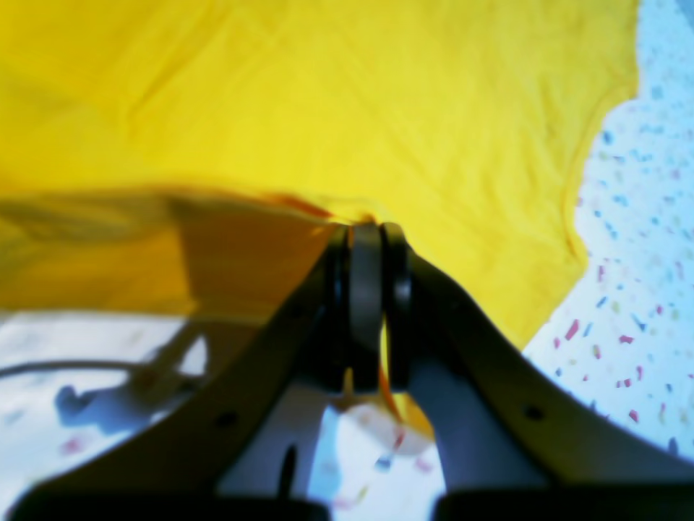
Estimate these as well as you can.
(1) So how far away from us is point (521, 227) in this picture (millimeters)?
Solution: In this image, the depth of point (521, 227) is roughly 275 millimeters.
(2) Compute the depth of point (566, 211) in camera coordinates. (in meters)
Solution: Along the camera's viewing axis, point (566, 211) is 0.296 meters out.
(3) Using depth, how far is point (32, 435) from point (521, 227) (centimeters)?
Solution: The distance separating point (32, 435) and point (521, 227) is roughly 28.4 centimeters.
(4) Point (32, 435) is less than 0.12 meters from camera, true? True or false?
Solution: False.
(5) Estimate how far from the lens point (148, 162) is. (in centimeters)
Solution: In this image, the depth of point (148, 162) is roughly 17.9 centimeters.
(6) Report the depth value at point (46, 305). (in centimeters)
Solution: Point (46, 305) is at a depth of 16.1 centimeters.
